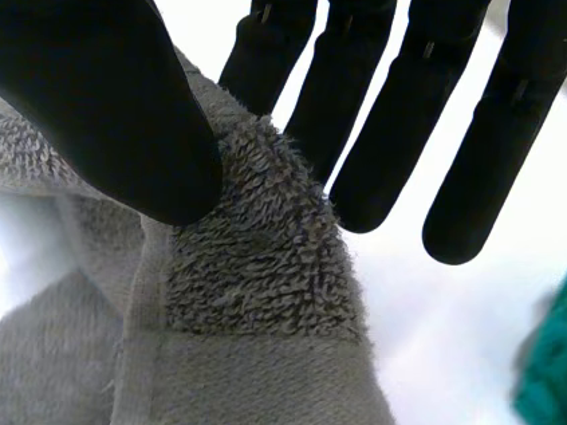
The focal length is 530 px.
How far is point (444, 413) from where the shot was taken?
265 millimetres

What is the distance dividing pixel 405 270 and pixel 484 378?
0.249 ft

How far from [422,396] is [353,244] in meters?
0.10

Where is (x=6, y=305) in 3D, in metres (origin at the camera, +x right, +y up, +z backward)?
(-0.113, -0.038, -0.213)

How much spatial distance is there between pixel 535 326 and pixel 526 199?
127mm

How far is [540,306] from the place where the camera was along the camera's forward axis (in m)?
0.34

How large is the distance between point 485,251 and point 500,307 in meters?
0.04

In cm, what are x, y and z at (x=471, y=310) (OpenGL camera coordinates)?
(11.5, -6.0, -31.9)

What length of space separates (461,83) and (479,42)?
0.12 metres

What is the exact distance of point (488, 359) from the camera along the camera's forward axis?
299 millimetres

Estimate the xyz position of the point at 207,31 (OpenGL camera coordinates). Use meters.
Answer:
(-0.055, 0.130, -0.390)

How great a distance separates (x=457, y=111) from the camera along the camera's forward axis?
1.530ft

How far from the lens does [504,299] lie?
0.34m

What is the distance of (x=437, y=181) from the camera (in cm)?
38.7

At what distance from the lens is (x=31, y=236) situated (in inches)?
9.06

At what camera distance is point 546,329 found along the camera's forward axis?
0.28 m

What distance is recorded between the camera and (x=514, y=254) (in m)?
0.37

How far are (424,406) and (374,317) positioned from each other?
0.05 m
